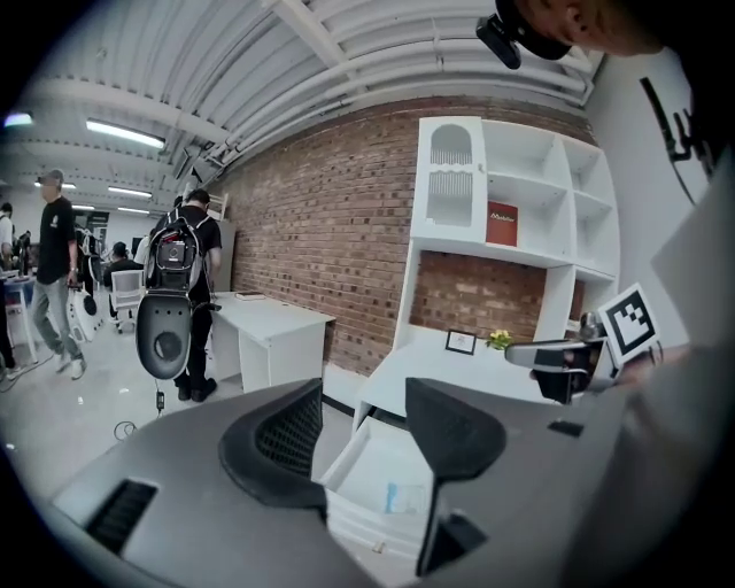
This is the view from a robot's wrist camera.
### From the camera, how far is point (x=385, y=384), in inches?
19.8 in

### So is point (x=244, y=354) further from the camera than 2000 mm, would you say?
no

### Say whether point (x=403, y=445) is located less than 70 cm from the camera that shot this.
yes

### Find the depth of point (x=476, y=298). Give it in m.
0.871 m

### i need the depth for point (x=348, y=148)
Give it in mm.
1143 mm

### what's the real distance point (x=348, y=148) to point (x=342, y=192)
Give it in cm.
40.6 cm

